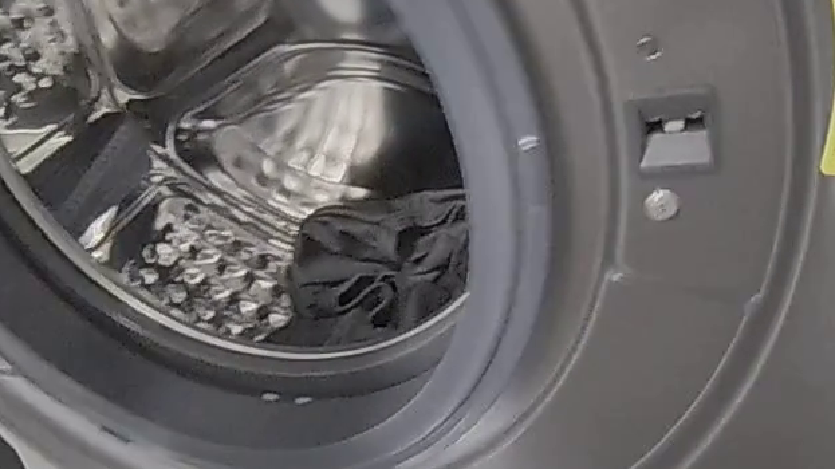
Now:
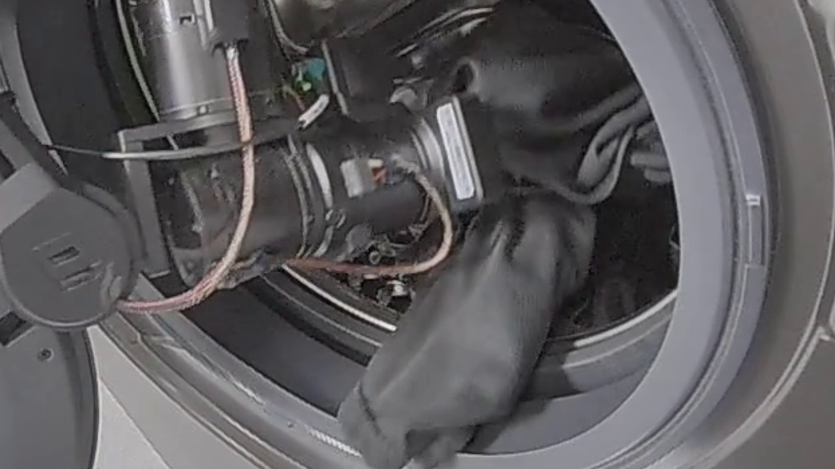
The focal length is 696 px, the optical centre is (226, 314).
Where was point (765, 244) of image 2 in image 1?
[546, 186]
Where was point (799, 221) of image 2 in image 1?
[575, 165]
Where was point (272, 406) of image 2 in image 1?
[115, 430]
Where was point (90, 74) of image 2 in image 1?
out of view
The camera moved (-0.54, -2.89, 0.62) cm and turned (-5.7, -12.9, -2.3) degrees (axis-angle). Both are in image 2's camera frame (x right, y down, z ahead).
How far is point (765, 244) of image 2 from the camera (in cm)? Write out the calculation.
Match in image 1: (546, 186)
Lens distortion: too large to triangulate
Estimated depth ≈ 13.9 cm
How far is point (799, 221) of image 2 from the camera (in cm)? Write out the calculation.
Match in image 1: (575, 165)
Lens distortion: too large to triangulate
Estimated depth ≈ 13.3 cm
